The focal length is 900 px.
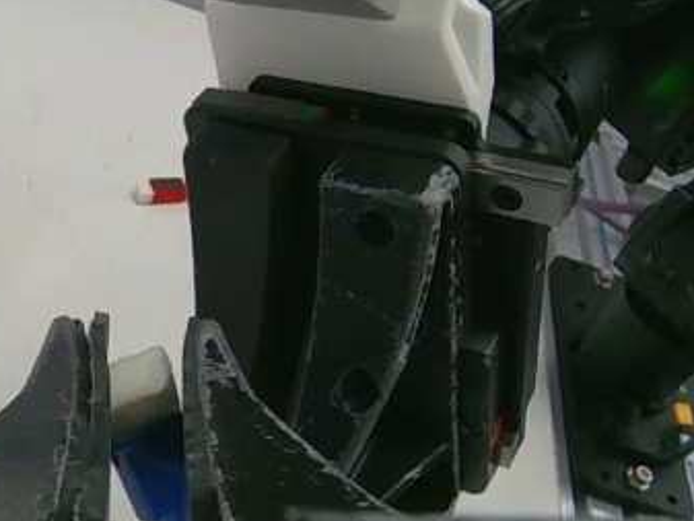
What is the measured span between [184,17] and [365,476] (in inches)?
23.76

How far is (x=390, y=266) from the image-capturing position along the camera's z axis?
6.65 inches

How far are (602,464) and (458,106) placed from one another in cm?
42.7

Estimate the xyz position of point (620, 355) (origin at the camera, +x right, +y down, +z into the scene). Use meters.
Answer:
(0.160, 0.057, 0.585)

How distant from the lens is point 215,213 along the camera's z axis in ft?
0.603

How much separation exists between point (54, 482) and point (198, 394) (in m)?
0.030

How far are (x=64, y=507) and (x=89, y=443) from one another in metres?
0.018

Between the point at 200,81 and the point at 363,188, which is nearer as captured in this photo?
the point at 363,188

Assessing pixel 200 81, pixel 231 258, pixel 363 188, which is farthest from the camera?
pixel 200 81

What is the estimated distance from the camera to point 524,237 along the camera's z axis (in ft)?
0.622

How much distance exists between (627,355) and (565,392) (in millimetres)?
42

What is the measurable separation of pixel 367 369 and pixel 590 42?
120 mm

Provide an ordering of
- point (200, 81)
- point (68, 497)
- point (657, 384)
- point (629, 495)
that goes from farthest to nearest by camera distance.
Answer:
point (200, 81), point (657, 384), point (629, 495), point (68, 497)

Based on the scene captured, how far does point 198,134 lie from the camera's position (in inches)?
7.25

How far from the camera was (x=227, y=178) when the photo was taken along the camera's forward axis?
7.05 inches

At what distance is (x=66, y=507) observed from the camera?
73mm

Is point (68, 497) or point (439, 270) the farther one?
point (439, 270)

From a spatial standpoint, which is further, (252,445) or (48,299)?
(48,299)

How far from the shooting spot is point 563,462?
557 millimetres

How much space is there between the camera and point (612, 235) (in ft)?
2.421

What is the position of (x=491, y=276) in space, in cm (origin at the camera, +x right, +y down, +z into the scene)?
(2.9, 0.3, 19.9)

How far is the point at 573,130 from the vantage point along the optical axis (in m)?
0.245

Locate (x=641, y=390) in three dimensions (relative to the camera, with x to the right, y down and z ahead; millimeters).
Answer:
(174, 78, 591)
